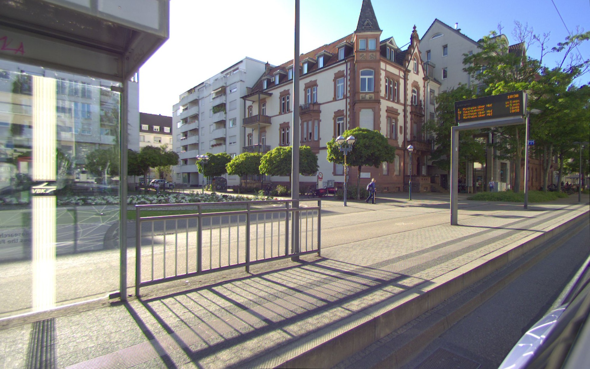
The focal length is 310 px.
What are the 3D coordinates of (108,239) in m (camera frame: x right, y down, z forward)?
(-4.70, 1.45, 7.85)

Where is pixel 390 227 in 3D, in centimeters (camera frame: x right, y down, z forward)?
(269, 121, 827)

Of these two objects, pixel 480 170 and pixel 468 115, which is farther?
pixel 480 170

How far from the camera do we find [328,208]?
51.2ft

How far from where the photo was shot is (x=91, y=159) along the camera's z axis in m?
38.6

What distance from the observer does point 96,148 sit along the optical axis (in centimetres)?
4023

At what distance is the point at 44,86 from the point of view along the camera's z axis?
112 inches

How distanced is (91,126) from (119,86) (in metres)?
48.7

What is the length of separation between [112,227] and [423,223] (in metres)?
9.32

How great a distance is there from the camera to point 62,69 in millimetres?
2879

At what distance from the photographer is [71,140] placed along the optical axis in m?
42.8

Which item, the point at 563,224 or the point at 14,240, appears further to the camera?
the point at 563,224

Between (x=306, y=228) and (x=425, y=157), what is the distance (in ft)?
108

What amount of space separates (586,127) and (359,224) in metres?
26.9

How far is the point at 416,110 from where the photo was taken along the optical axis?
34747 mm

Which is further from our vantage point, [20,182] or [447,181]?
[447,181]

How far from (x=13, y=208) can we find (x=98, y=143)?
3702 centimetres

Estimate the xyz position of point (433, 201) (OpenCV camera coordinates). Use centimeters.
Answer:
(947, 130, 2031)

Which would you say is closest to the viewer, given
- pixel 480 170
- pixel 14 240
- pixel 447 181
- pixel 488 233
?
pixel 488 233

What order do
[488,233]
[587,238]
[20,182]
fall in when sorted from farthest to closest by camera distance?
[20,182] → [587,238] → [488,233]

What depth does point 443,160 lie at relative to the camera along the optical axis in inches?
1348

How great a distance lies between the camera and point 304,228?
855 centimetres

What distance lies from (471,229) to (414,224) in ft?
4.93
